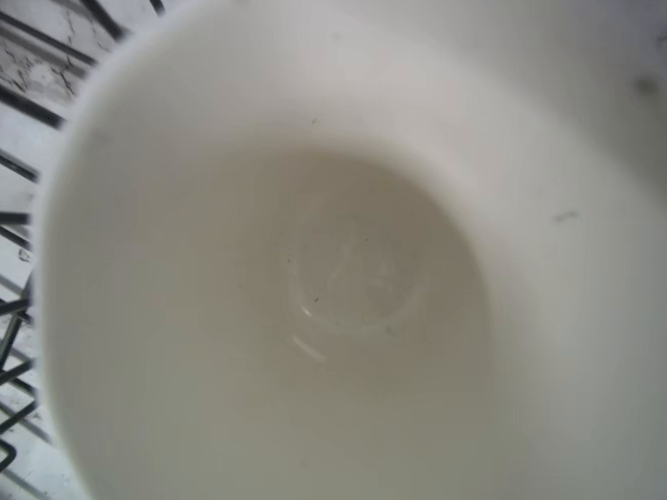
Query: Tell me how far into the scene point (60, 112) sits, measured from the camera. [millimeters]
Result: 161 mm
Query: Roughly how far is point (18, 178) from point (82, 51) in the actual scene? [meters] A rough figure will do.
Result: 0.07 m
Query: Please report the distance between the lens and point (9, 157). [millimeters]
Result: 162 mm
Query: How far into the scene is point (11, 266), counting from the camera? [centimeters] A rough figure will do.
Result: 16 cm
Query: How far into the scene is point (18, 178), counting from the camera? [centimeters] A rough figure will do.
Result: 16 cm
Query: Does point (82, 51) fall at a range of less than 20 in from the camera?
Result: yes
